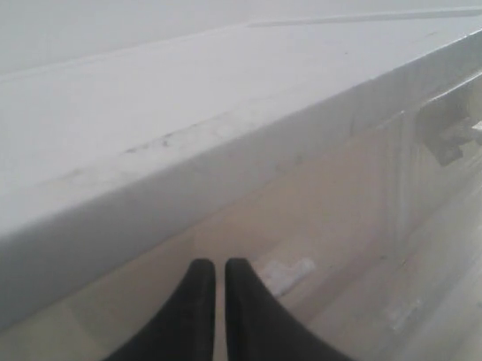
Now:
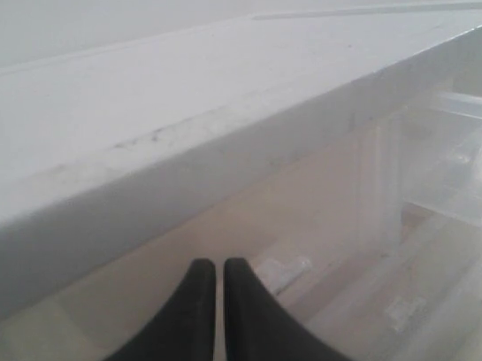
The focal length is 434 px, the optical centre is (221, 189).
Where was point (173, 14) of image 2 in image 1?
[172, 21]
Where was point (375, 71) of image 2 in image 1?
[372, 77]
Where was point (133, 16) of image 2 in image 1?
[132, 22]
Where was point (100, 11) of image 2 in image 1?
[100, 17]
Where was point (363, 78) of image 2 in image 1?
[361, 84]
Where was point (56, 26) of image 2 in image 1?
[56, 32]
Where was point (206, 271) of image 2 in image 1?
on the gripper
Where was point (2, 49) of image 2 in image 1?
[3, 55]
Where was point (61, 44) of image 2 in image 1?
[61, 50]
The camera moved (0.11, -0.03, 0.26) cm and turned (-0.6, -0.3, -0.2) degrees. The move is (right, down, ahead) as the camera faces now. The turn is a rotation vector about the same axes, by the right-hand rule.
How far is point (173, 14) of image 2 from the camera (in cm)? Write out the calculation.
Match in image 1: (172, 21)
Lens distortion: small
With the camera's turn undone = (172, 21) rotated by (0.6, 0.3, 0.2) degrees = (175, 16)
Parallax in x = 175 - 173 = 2 px, too small to triangulate
Depth ≈ 37.9 cm
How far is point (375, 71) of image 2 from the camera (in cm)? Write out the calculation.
Match in image 1: (372, 77)
Lens distortion: small
With the camera's turn undone = (372, 77) rotated by (0.6, 0.3, 0.2) degrees = (375, 72)
Parallax in y = 72 - 71 = 1 px, too small to triangulate
Depth ≈ 15.6 cm
